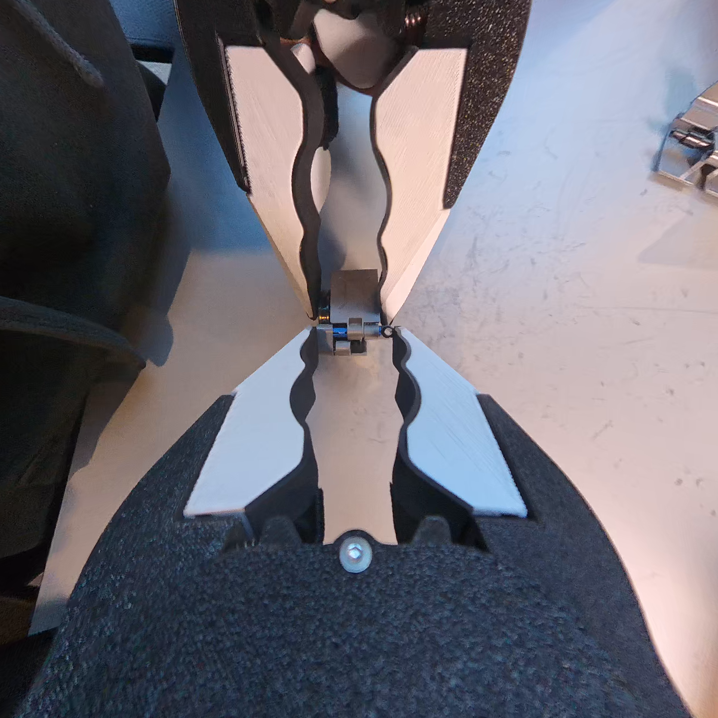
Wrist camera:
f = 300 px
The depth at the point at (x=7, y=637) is 17.4 cm.
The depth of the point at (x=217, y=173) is 19.1 cm.
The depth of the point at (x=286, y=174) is 11.0 cm.
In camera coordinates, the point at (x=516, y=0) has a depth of 7.3 cm.
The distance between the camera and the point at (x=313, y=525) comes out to 17.6 cm.
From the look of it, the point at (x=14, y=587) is 18.8 cm from the camera.
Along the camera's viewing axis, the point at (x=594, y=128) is 19.8 cm out.
